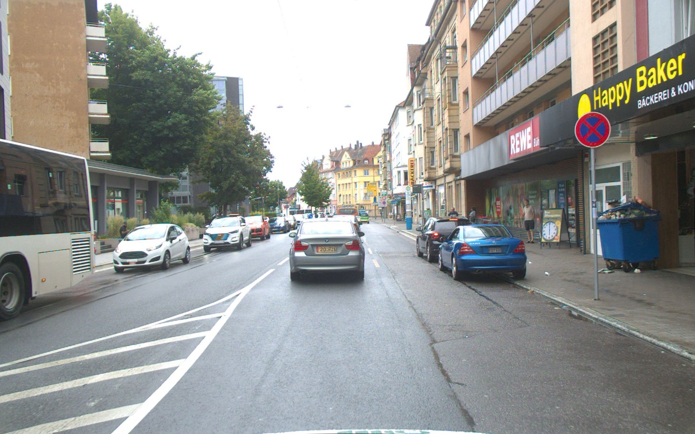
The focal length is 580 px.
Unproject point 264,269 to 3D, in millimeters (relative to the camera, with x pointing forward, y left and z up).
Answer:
(16566, 2520, -1510)

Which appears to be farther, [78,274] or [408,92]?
[408,92]

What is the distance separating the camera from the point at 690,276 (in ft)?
39.0

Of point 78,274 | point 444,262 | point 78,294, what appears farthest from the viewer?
point 444,262

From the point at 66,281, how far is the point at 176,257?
8.20 m

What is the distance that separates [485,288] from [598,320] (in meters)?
4.32

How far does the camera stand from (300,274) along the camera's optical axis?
13.1 metres

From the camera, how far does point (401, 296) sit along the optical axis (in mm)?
10937

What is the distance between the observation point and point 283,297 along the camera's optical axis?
1113 cm

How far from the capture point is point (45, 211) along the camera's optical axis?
36.7 feet

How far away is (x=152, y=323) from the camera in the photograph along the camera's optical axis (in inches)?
347

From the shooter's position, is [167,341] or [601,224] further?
[601,224]

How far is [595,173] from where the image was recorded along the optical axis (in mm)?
18583

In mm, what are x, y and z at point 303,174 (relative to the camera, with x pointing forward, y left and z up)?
(59483, 5103, 3825)

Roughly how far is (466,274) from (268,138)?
2178 inches

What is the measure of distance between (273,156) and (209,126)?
452 inches

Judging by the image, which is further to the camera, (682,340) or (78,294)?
(78,294)

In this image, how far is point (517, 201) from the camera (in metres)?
29.4

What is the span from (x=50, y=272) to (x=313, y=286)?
5.12 meters

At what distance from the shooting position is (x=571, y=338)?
7.37 meters

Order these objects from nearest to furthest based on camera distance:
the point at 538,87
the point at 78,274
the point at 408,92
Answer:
1. the point at 78,274
2. the point at 538,87
3. the point at 408,92

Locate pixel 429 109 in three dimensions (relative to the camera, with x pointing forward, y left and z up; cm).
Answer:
(4987, -651, 850)

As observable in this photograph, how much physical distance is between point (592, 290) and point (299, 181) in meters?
48.9
